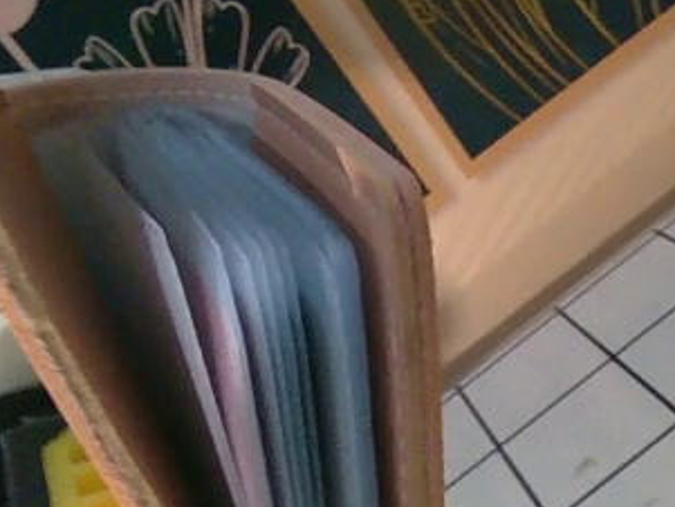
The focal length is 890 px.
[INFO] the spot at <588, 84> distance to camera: 736 millimeters
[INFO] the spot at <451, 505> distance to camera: 573 millimeters
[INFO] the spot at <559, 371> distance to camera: 616 millimeters
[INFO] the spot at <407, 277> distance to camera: 69 millimeters
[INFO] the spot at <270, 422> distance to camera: 75 millimeters
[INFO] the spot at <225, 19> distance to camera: 690 millimeters
